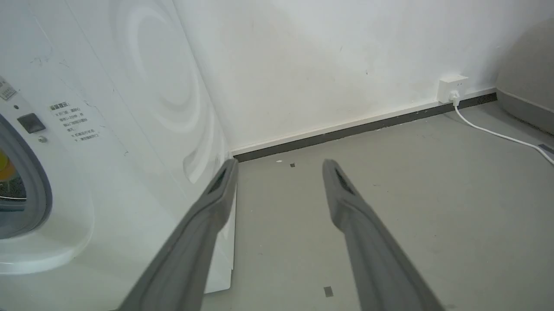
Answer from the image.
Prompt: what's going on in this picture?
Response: a gripper's two grey fingers point down at a grey floor, with a white front-loading machine on the left and a white cord plugged in by the wall.

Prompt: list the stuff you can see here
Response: white front-loading machine, gripper fingers, white wall, dark baseboard strip, outlet box, plug and white cord, grey floor

Prompt: More than 10 inches between the camera and the wall socket near (x=452, y=88)?
Response: Yep

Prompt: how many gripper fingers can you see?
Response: two

Prompt: Between the spot at pixel (x=109, y=215) and the spot at pixel (x=195, y=122), how much farther out is the latter?
Response: Approx. 8.2 inches

